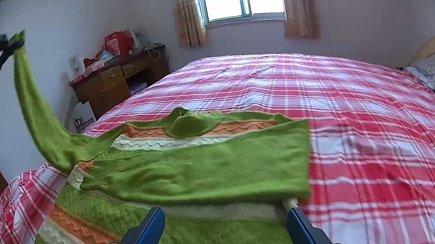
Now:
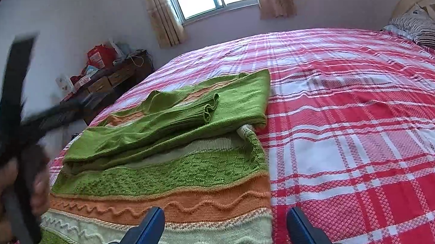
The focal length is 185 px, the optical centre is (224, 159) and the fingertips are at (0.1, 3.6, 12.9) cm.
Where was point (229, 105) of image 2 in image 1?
[271, 162]
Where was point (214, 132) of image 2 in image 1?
[259, 199]
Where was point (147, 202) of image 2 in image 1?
out of view
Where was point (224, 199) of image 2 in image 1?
out of view
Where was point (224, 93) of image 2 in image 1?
[263, 141]
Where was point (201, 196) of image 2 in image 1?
out of view
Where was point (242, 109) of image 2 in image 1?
[287, 173]
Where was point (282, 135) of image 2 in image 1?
[321, 210]
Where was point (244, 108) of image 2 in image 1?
[289, 173]
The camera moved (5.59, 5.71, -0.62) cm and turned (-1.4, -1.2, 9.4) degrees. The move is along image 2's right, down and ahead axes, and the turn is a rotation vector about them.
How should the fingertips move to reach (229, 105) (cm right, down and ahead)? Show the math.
In image 1: (271, 162)
Lens distortion: small
Corrected for the turn = (271, 162) rotated by (1.4, 1.2, -9.4) degrees = (275, 149)
Shift in x = 275 - 229 = 46 px
Pixels from centre = 275 - 224 = 51 px
Depth = (focal length * move right - pixels from centre * move ahead) / shift = (185 * 5.59 - 51 * (-0.62)) / 46 = (1034.15 - (-31.62)) / 46 = 1065.77 / 46 = 23.2 cm
Right of the camera ≈ 0.6 cm
Down from the camera ≈ -7.0 cm
Offset = (right, down, depth) - fingertips = (0.6, -7.0, 23.2) - (0.1, 3.6, 12.9) = (0.5, -10.6, 10.3) cm
If I closed now, would that point be between the fingertips? no
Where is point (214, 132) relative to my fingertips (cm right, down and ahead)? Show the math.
In image 1: (259, 199)
Lens distortion: small
Corrected for the turn = (259, 199) rotated by (1.4, 1.2, -9.4) degrees = (269, 188)
Shift in y = 188 - 132 = 56 px
Pixels from centre = 188 - 159 = 29 px
Depth = (focal length * move down - pixels from centre * move ahead) / shift = (185 * 5.71 - 29 * (-0.62)) / 56 = (1056.35 - (-17.98)) / 56 = 1074.33 / 56 = 19.2 cm
Right of the camera = (x - centre x) * depth / focal length = (214 - 224) * 19.2 / 185 = -1.0 cm
Down from the camera = (y - centre y) * depth / focal length = (132 - 159) * 19.2 / 185 = -2.8 cm
Offset = (right, down, depth) - fingertips = (-1.0, -2.8, 19.2) - (0.1, 3.6, 12.9) = (-1.1, -6.4, 6.3) cm
If I closed now, would that point be between the fingertips? no
